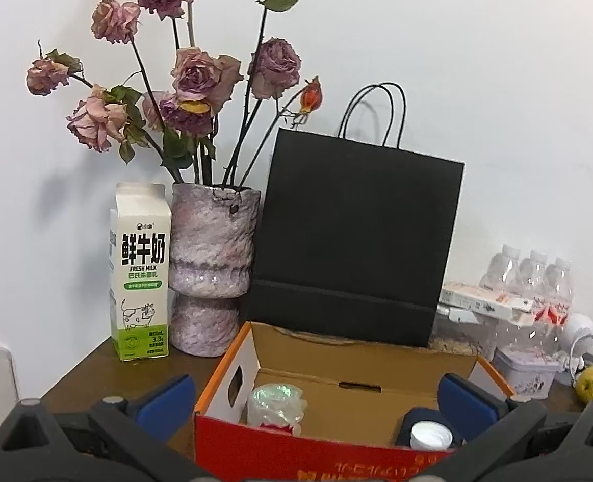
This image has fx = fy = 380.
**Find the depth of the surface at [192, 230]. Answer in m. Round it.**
0.49 meters

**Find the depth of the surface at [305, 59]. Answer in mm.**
575 millimeters

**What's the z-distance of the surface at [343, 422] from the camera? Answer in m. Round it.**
0.41 meters

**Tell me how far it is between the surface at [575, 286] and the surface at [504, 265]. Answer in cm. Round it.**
20 centimeters

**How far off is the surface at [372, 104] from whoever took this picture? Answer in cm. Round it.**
58 centimeters

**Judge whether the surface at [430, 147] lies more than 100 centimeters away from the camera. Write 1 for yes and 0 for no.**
0

